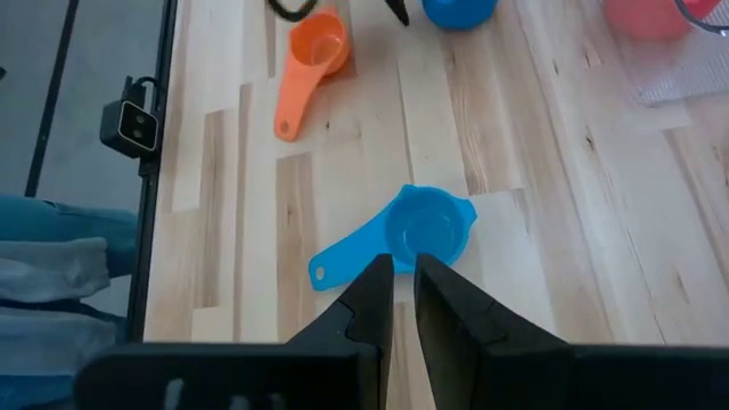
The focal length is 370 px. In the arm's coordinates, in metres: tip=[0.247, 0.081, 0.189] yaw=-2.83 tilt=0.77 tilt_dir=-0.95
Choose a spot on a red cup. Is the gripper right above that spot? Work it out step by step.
Red cup: at (644, 18)
Spot straight below the gripper: (457, 319)
Error right in the image: about 0.168 m
Error up in the image: about 0.225 m
Image right, in the arm's axes = (cos(yaw), sin(yaw)) = (cos(-2.83), sin(-2.83)) = (-0.952, -0.307)
Image up, in the arm's axes = (-sin(yaw), cos(yaw)) = (0.307, -0.952)
Move = error right * image right + error up * image up = 0.168 * (-0.952, -0.307) + 0.225 * (0.307, -0.952) = (-0.091, -0.266) m
Goal = tip + move = (0.247, 0.081) + (-0.091, -0.266) = (0.156, -0.185) m
Length of the move = sqrt((-0.091)^2 + (-0.266)^2) = 0.281 m
Lined up (within 0.02 m)? 0.281 >= 0.02, so no
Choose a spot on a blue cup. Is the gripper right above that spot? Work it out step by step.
Blue cup: at (453, 21)
Spot straight below the gripper: (457, 319)
Error right in the image: about 0.021 m
Error up in the image: about 0.264 m
Image right, in the arm's axes = (cos(yaw), sin(yaw)) = (cos(-2.83), sin(-2.83)) = (-0.952, -0.307)
Image up, in the arm's axes = (-sin(yaw), cos(yaw)) = (0.307, -0.952)
Move = error right * image right + error up * image up = 0.021 * (-0.952, -0.307) + 0.264 * (0.307, -0.952) = (0.061, -0.258) m
Goal = tip + move = (0.247, 0.081) + (0.061, -0.258) = (0.308, -0.177) m
Length of the move = sqrt(0.061^2 + (-0.258)^2) = 0.265 m
Lined up (within 0.02 m)? 0.265 >= 0.02, so no
